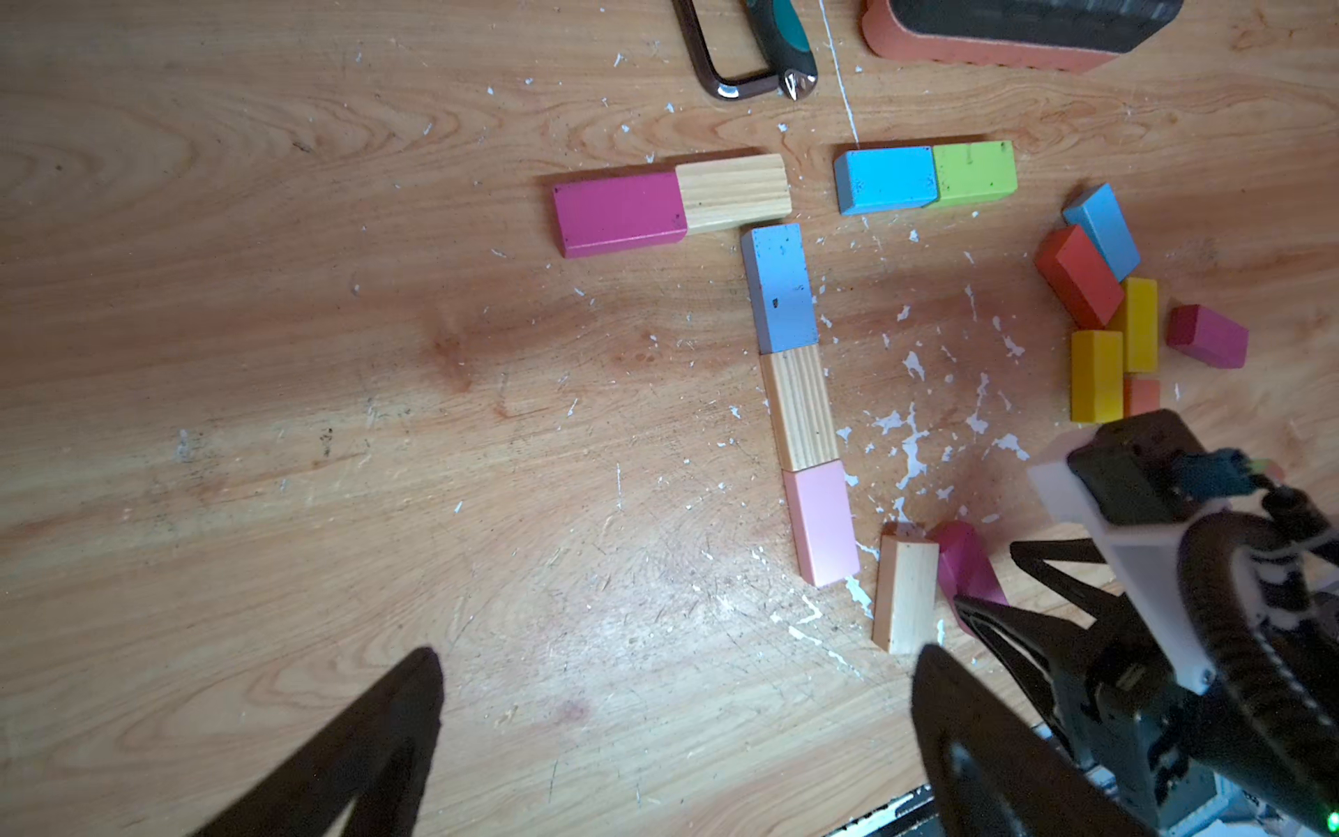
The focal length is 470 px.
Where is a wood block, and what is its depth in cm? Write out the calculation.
Pixel: (792, 370)
Edges: (788, 350), (811, 467)
Size in pixels = √((811 − 788)² + (467 − 350)²) = 119 px
True size ≈ 5.9 cm
Depth = focal length × true size / size in pixels = 470 × 5.9 / 119 = 23.3 cm
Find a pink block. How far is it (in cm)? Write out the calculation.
Pixel: (816, 486)
Edges: (812, 467), (834, 581)
Size in pixels = √((834 − 812)² + (581 − 467)²) = 116 px
True size ≈ 5.9 cm
Depth = focal length × true size / size in pixels = 470 × 5.9 / 116 = 23.9 cm
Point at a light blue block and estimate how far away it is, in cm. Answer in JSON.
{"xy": [886, 178], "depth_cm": 26.2}
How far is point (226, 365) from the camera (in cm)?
19.0
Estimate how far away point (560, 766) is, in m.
0.23
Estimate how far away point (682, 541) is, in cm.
24.4
